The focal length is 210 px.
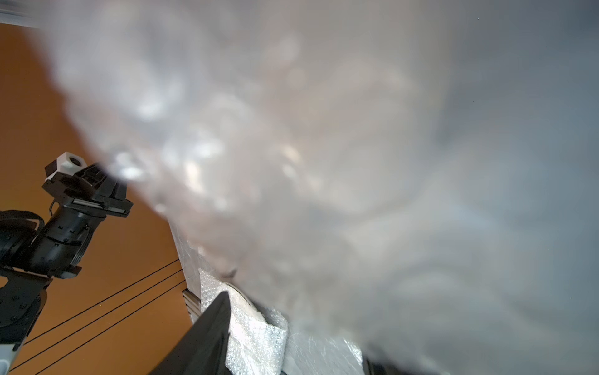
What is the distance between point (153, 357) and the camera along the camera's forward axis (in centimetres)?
63.7

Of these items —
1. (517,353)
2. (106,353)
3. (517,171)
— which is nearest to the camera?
(517,171)

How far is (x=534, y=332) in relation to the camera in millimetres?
141

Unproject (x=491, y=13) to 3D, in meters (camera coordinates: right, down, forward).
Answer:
(0.110, -0.088, 0.116)

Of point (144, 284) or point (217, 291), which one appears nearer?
point (217, 291)

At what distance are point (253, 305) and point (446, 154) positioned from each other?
32.9cm

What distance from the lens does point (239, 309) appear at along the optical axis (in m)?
0.355

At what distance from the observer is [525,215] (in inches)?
5.10

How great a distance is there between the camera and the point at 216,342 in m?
0.077

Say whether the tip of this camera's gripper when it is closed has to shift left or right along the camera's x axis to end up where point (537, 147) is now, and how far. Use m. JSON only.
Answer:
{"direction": "right", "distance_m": 0.137}

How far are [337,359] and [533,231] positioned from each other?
25.9 cm

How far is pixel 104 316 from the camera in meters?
0.547

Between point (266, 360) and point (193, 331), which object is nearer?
point (193, 331)

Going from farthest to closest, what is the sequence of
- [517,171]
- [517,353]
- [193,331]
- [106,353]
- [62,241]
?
1. [106,353]
2. [62,241]
3. [517,353]
4. [517,171]
5. [193,331]

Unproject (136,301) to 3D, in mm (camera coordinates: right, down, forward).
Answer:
(-447, 309, 594)

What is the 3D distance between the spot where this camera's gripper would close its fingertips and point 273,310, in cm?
29.3

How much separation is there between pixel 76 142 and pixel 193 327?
0.647 m

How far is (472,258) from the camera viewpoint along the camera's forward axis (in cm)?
15.3

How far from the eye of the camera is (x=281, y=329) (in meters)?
0.312

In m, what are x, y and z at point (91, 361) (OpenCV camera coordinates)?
(-0.519, 0.423, 0.537)

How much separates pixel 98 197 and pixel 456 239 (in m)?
0.467

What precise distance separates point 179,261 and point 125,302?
0.161 m

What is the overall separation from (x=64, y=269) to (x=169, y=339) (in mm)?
480

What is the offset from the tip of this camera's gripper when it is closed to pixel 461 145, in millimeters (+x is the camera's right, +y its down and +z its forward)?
(112, -75, 45)

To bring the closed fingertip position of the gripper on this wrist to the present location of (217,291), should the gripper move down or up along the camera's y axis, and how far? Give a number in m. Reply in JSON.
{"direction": "down", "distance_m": 0.139}

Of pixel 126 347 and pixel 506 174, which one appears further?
pixel 126 347

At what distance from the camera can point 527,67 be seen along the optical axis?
0.112m
